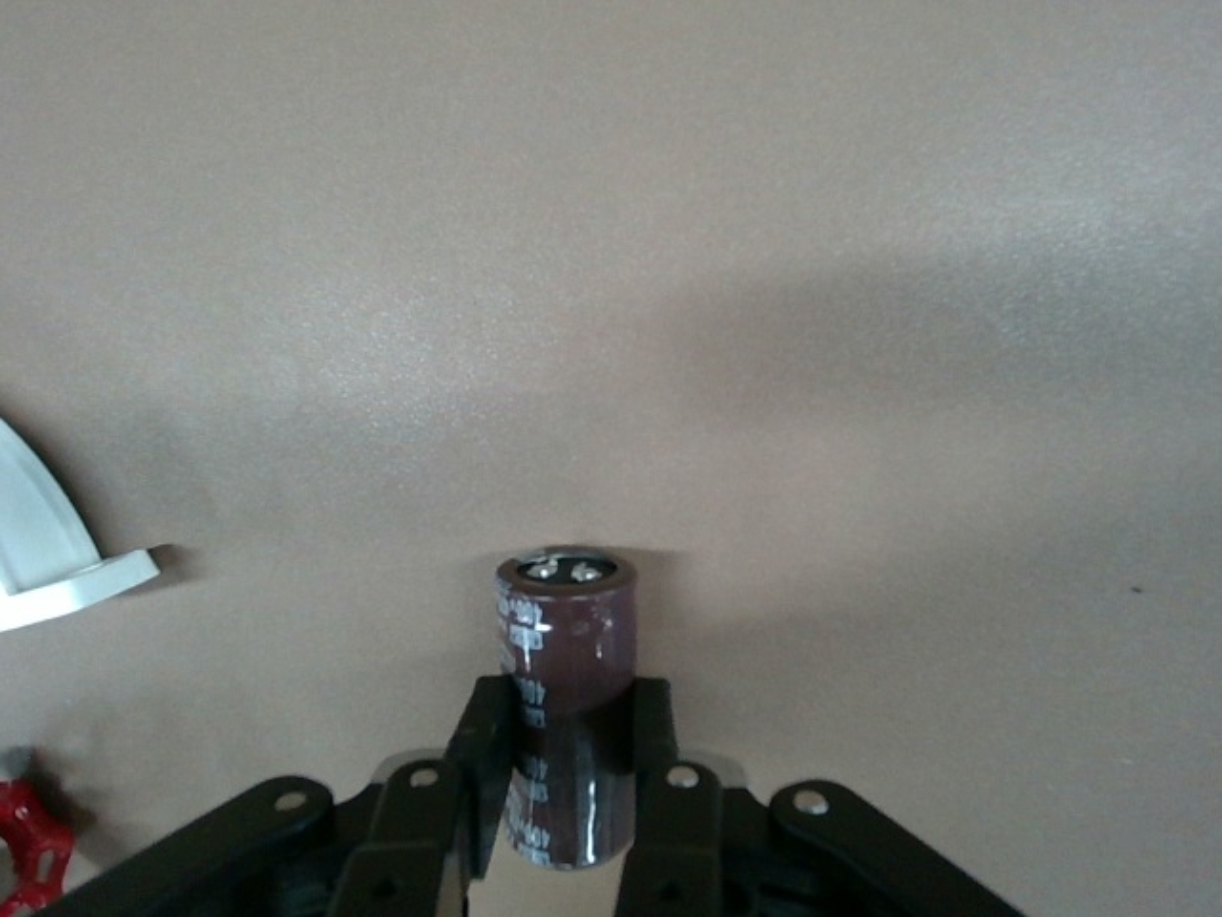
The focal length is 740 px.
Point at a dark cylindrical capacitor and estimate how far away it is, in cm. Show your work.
Position in the image: (566, 600)
Endpoints: (566, 547), (566, 868)
Apparent size = 868 − 547 = 321 px
Actual size ≈ 6.6 cm
Distance from the camera = focal length × actual size / apparent size = 740 × 6.6 / 321 = 15.2 cm
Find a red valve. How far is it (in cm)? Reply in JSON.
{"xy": [41, 841], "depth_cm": 19.2}
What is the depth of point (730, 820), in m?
0.114
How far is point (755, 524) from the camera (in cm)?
16.6
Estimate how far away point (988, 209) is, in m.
0.150
